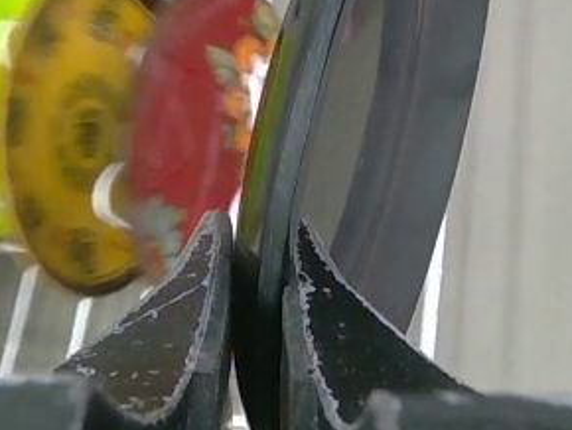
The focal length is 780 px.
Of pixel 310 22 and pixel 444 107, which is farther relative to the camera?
pixel 444 107

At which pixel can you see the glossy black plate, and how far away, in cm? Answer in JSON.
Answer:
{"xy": [391, 40], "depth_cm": 19.7}

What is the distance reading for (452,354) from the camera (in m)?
0.420

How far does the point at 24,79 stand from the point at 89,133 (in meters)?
0.044

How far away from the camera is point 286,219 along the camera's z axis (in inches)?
4.59

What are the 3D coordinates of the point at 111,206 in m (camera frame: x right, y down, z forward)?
(-0.076, -0.004, 0.336)

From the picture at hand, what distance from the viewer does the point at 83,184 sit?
0.346m

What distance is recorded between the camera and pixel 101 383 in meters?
0.075

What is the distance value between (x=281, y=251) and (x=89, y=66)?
25.6 cm

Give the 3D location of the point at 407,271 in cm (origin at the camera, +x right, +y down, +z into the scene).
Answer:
(3.6, 1.6, 23.7)

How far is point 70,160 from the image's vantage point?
340 mm

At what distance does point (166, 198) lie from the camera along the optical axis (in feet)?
1.032

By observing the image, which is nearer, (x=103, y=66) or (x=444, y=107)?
(x=444, y=107)

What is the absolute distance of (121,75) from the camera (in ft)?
1.192

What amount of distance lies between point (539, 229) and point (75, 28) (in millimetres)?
272

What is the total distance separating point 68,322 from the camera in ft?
1.322

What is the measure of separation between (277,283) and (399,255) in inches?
4.98

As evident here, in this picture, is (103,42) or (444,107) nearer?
(444,107)
